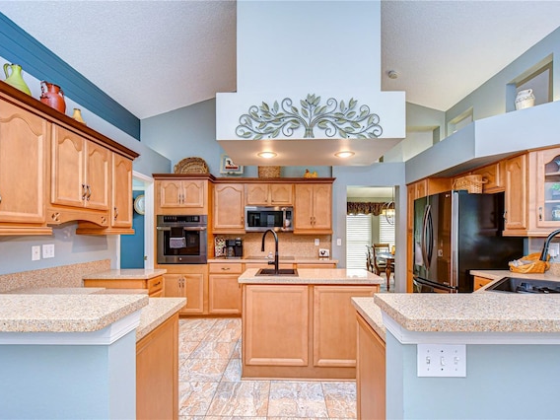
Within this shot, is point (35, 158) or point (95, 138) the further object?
point (95, 138)

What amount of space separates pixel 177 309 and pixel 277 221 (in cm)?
319

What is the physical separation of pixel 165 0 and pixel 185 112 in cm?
235

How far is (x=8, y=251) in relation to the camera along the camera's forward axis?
2.08 metres

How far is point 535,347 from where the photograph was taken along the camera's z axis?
0.93 m

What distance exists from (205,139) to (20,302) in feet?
14.0

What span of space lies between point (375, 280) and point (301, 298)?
67 centimetres

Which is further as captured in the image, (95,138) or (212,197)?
(212,197)

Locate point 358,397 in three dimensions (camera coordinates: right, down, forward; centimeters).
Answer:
(44, 105, 162)

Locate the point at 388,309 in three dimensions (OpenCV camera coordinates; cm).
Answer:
(37, 33, 98)

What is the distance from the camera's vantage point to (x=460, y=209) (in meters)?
3.11

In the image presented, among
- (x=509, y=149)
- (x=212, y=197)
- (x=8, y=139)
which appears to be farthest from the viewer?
(x=212, y=197)

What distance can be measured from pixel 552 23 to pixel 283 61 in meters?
2.72

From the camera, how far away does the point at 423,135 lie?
5841 mm

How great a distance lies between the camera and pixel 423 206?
3764mm

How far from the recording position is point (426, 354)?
91 cm

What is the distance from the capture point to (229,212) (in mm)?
4708

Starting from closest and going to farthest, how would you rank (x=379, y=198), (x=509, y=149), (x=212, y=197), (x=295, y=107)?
(x=295, y=107) → (x=509, y=149) → (x=212, y=197) → (x=379, y=198)

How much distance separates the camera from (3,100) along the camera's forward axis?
5.44 ft

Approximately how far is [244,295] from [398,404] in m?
1.80

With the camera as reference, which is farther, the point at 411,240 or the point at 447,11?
the point at 411,240

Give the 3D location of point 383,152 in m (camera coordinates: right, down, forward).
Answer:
(0.96, -0.54, 2.73)

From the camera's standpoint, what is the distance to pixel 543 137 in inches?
103
